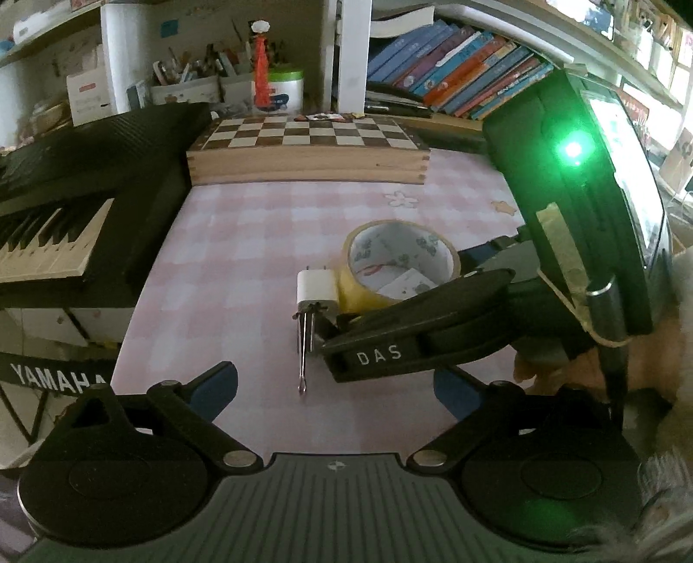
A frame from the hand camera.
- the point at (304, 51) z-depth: 56.4 cm
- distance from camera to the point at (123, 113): 41.2 cm
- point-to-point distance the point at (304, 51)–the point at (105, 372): 82.7 cm
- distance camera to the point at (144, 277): 26.1 cm
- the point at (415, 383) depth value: 19.5 cm
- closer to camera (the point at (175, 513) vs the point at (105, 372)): The point at (175, 513)
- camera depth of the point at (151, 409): 7.7 cm
